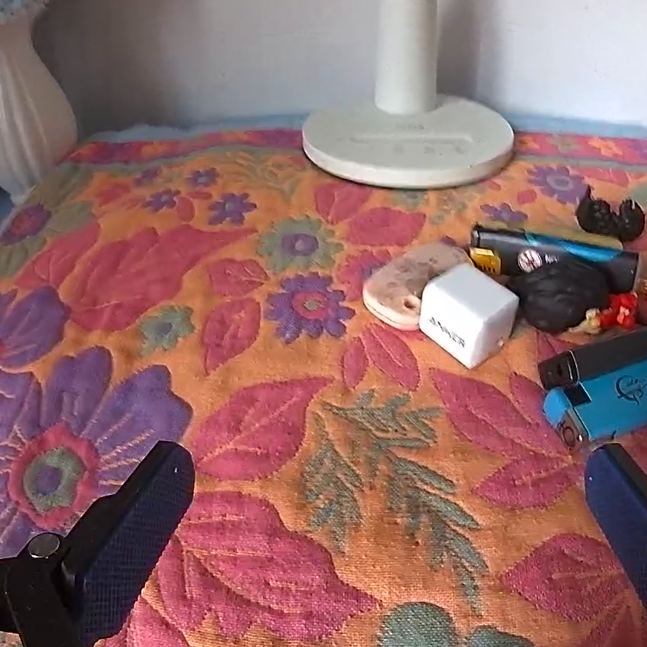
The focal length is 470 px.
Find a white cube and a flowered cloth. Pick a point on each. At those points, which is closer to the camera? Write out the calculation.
White cube: at (469, 312), depth ≈ 16.9 cm
Flowered cloth: at (388, 595), depth ≈ 11.9 cm
Depths: 11.9 < 16.9
Closer to the camera: flowered cloth
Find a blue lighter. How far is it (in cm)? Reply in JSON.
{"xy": [609, 405], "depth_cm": 15.3}
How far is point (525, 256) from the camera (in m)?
0.21
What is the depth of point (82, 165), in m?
0.32
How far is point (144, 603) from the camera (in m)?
0.11
